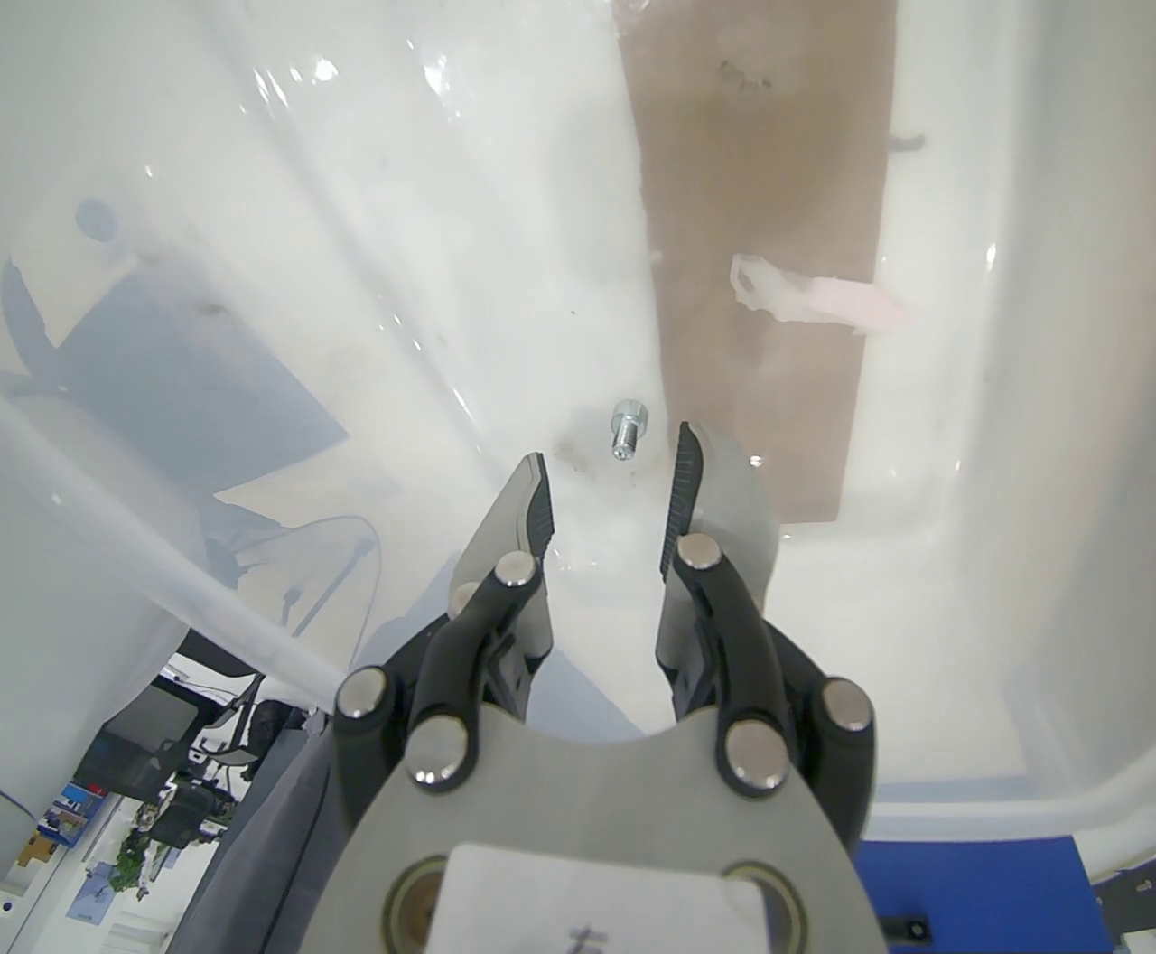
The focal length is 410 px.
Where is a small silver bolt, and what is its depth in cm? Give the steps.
Position in the image: (623, 426)
Endpoints: (629, 399), (629, 460)
Size in pixels = 460 - 399 = 61 px
Physical size: about 2.2 cm
Depth = focal length * physical size / size in pixels = 410 * 2.2 / 61 = 14.8 cm
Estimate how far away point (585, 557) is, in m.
0.202
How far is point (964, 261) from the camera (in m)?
0.110
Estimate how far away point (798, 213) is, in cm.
10.5
